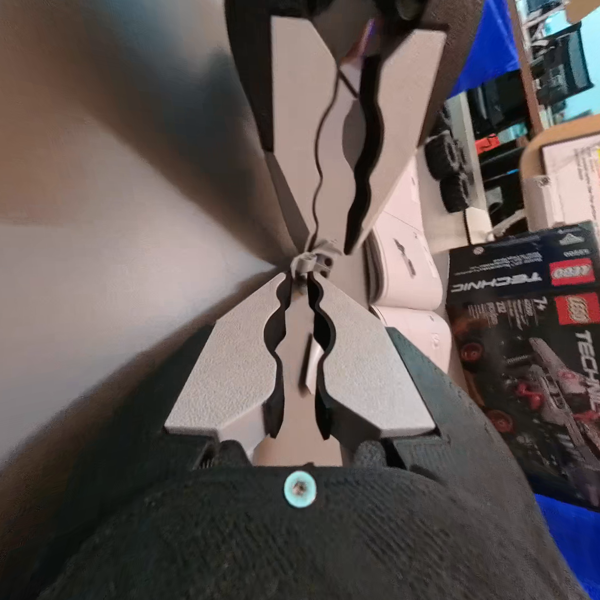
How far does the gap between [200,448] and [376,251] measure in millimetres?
205

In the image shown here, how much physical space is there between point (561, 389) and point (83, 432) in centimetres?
41.2

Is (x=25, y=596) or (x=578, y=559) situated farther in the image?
(x=578, y=559)

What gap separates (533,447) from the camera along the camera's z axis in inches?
13.08

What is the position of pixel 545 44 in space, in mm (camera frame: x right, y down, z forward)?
(1434, -1499, 1599)

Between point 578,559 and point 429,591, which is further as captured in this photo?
point 578,559

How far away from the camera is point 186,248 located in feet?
0.436

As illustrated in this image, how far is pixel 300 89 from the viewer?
104 mm

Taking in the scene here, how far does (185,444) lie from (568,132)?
21.49 inches

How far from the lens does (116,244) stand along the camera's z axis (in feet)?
0.371

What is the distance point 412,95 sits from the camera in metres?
0.115

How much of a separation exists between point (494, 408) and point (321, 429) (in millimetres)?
303

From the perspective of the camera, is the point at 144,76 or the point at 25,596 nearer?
the point at 25,596

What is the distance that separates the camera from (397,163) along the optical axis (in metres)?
0.132

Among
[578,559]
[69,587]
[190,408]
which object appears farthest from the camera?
[578,559]

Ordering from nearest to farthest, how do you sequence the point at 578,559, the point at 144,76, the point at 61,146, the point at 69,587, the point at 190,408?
the point at 69,587
the point at 190,408
the point at 61,146
the point at 144,76
the point at 578,559

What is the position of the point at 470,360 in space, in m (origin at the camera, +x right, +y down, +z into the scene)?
(0.217, 0.077, 0.351)

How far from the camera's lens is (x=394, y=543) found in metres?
0.044

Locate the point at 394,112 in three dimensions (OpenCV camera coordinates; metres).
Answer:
(0.041, -0.081, 0.118)

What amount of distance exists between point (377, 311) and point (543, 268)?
8.28 inches

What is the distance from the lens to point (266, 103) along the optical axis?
0.344 feet

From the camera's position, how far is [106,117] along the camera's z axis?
116mm

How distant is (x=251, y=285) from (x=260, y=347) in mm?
75
